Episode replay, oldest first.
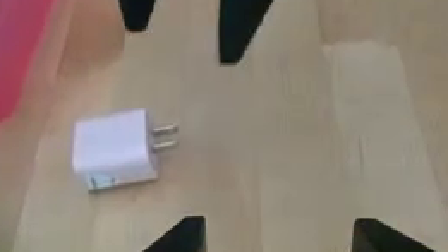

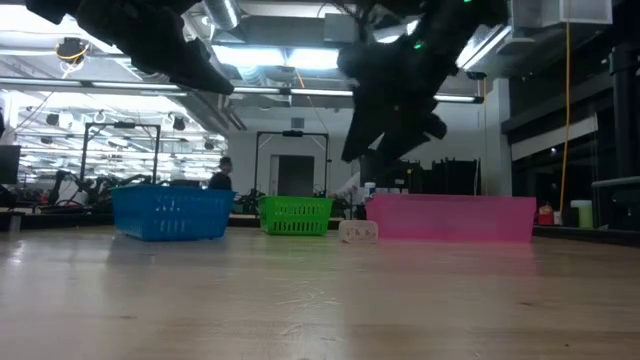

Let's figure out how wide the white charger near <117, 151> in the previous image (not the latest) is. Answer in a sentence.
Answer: For the white charger near <117, 151> in the previous image (not the latest), the width is 4.3 centimetres.
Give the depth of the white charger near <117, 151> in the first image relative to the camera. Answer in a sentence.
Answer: Measured from the camera, the white charger near <117, 151> in the first image is 30.9 centimetres away.
